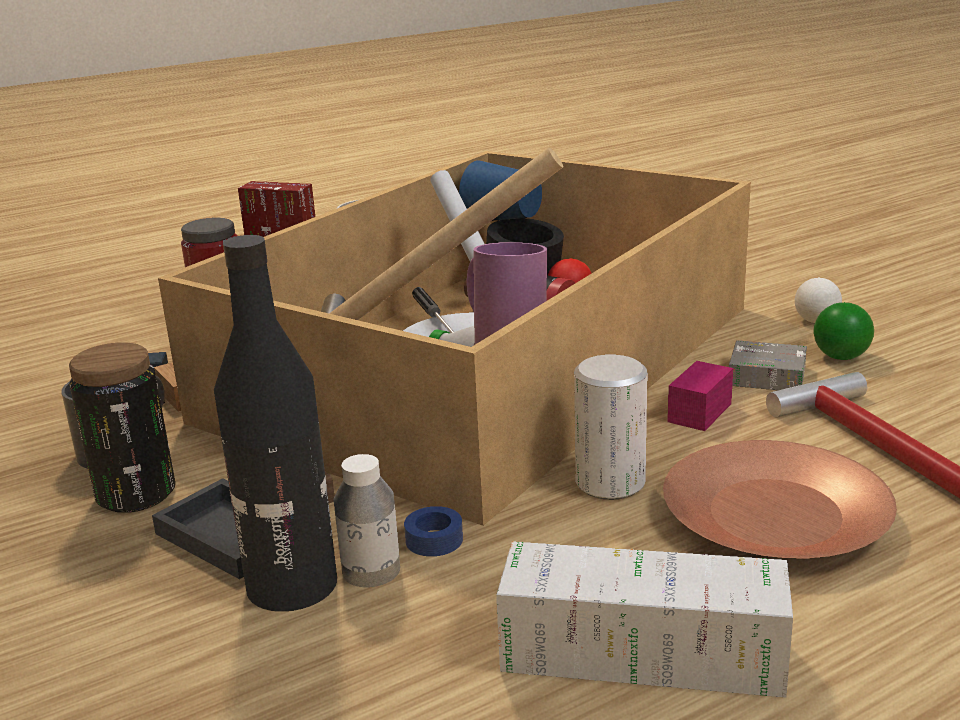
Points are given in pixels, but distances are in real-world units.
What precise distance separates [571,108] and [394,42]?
138.8 cm

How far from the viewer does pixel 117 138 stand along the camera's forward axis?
2.587 meters

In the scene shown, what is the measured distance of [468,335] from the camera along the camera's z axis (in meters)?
1.171

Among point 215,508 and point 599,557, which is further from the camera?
point 215,508

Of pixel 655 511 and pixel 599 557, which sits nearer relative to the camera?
pixel 599 557

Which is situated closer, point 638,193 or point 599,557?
point 599,557

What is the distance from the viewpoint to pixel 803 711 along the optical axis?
755 millimetres

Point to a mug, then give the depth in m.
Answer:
(505, 284), 1.055 m

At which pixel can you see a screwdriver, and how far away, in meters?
(429, 305), 1.382 meters

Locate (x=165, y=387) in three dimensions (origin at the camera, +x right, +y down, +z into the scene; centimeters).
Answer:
(-35.9, 3.1, 125.0)

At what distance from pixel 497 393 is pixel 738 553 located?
247 millimetres

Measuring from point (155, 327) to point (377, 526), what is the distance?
0.701 metres

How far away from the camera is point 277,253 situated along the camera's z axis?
4.116ft

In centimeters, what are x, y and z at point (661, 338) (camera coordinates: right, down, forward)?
(20.4, -2.4, 123.1)

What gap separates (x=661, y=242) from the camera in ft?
3.871

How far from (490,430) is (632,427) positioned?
0.130 m

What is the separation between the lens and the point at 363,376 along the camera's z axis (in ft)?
3.302

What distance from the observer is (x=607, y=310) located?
43.54 inches

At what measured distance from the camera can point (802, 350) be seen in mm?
1237
